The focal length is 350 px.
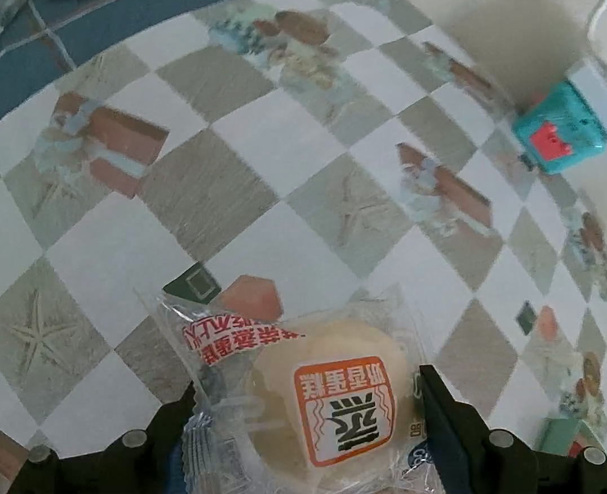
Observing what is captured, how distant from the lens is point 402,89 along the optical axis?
268 millimetres

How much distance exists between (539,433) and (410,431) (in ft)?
0.738

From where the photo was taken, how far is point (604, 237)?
32.0cm

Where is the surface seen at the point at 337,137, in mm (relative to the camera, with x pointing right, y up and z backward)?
(23, 75, -226)

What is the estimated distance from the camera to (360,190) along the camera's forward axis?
0.712 ft

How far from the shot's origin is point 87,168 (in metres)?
0.169

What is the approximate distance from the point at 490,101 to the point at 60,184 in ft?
1.296

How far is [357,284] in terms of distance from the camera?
19.5 centimetres

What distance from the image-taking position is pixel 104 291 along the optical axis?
15.3cm

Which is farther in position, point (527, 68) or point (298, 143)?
point (527, 68)

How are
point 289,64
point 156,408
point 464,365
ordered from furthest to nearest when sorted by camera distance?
point 289,64 → point 464,365 → point 156,408

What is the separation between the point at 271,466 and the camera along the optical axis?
0.222 feet

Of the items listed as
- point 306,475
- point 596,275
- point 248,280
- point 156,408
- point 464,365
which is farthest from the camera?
point 596,275

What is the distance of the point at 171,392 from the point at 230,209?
101 mm

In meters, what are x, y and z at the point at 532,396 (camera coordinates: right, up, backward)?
(0.181, -0.113, -0.210)

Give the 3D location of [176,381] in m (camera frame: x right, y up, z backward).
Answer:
(-0.062, -0.063, -0.150)

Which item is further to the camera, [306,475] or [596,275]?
[596,275]

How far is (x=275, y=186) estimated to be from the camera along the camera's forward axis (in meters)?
0.200

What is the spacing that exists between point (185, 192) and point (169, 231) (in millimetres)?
24

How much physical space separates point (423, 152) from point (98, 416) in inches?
10.69

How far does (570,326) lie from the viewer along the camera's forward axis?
24.8cm

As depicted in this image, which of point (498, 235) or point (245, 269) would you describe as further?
point (498, 235)

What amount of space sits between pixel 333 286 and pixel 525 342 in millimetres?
168
